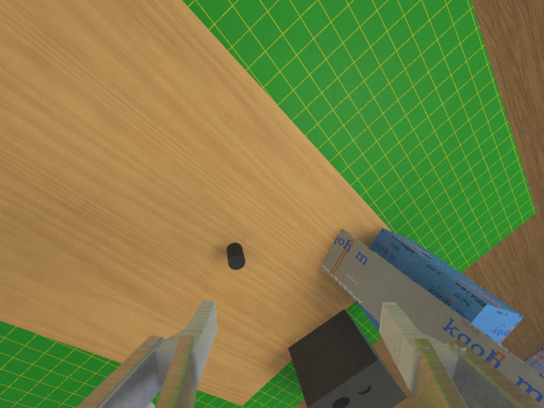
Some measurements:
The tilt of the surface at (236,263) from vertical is 90 deg.
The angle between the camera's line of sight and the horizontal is 64 deg.
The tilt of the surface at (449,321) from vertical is 20 deg.
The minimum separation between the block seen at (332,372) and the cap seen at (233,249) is 6.8 inches.
